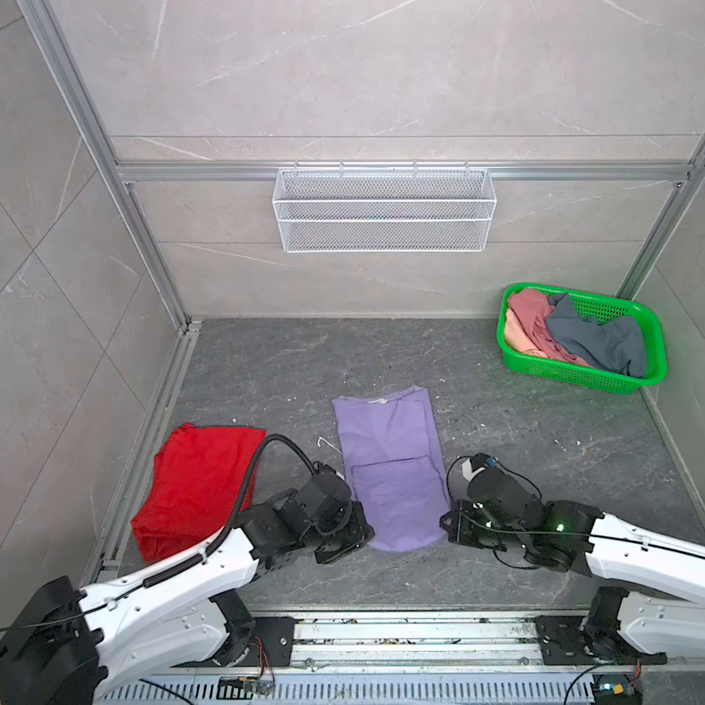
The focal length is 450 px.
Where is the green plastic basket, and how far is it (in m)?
(571, 338), 1.058 m
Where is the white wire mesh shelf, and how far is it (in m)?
(312, 216), 0.895 m
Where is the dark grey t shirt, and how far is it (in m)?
(616, 344), 1.084 m
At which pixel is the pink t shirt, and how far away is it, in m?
(526, 329), 1.060 m
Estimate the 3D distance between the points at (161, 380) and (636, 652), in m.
1.12
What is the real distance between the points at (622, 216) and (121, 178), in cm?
108.7
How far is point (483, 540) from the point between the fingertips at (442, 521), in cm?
12.3
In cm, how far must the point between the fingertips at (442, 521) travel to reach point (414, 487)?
13.3
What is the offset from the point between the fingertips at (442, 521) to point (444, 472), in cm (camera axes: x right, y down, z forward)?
2.4, -5.2, 13.3
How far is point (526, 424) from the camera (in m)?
1.02
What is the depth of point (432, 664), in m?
0.74
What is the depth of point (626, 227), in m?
1.05
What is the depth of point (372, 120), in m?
0.86
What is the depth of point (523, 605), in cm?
79.3
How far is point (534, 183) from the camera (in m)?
0.97
